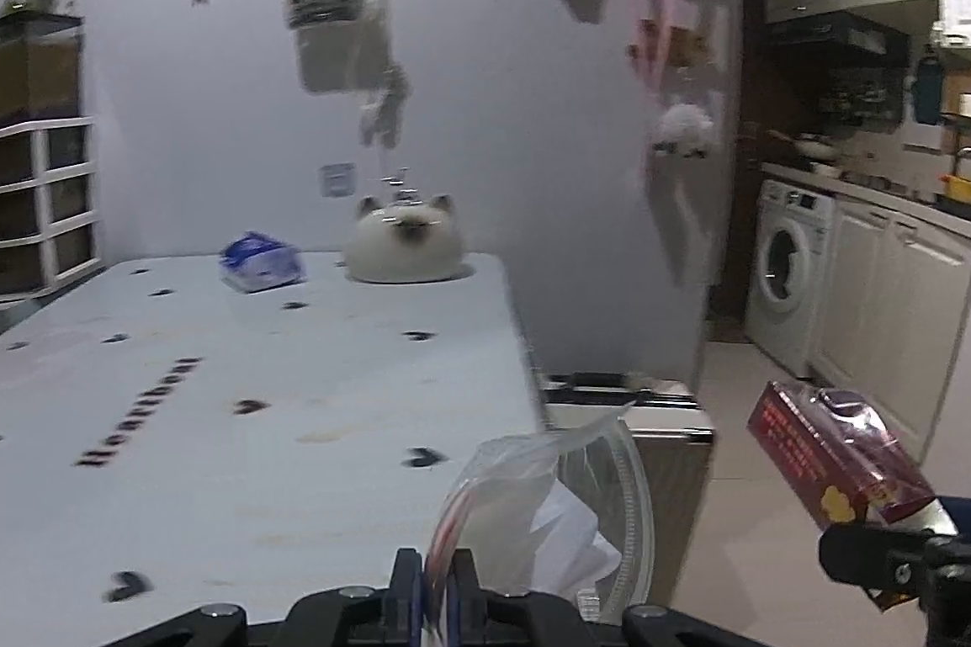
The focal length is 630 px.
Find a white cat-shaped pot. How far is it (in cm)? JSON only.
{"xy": [411, 238], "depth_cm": 84.2}
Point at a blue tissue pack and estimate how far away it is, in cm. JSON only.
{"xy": [257, 261], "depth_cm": 83.0}
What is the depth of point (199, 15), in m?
0.87
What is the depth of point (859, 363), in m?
2.00
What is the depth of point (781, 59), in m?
2.50
